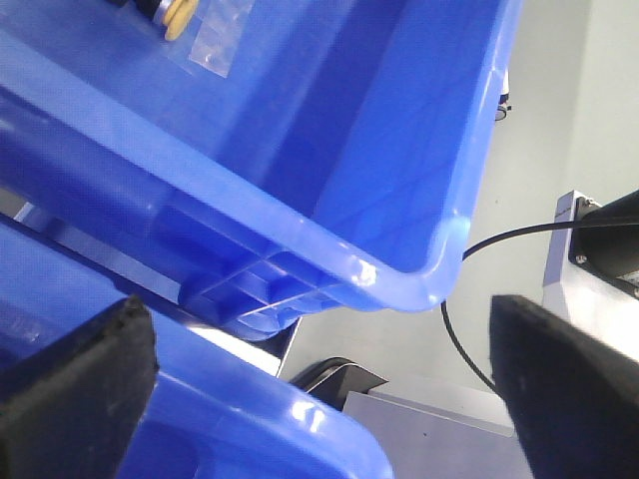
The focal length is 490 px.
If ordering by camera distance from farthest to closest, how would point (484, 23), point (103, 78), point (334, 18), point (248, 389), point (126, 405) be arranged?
point (334, 18), point (103, 78), point (484, 23), point (248, 389), point (126, 405)

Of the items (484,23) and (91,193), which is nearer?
(91,193)

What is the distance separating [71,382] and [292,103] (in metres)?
0.347

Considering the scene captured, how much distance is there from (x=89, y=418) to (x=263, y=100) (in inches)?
13.10

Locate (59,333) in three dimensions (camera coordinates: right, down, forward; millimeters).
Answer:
(-70, 31, 133)

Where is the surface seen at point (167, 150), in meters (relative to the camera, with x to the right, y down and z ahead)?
(-0.049, -0.021, 0.157)

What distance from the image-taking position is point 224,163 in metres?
0.350

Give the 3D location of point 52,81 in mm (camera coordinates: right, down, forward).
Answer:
(-79, -40, 146)

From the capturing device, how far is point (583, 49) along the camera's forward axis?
1.950 meters

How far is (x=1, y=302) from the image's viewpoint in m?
0.127

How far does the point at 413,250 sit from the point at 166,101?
0.723 feet

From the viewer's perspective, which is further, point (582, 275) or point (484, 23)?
point (582, 275)

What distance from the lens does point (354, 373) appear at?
41.58 inches

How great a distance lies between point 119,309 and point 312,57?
14.53 inches

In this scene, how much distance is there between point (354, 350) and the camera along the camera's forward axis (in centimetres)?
114.3

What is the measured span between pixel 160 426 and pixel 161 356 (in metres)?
0.154

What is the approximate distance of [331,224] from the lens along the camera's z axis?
324 mm

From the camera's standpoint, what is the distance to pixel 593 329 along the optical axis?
0.471 m

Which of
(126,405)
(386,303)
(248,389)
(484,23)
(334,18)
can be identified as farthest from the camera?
(334,18)

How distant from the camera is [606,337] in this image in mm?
473

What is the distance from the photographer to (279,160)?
1.222 feet

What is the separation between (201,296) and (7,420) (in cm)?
22.7

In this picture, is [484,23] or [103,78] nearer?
[484,23]
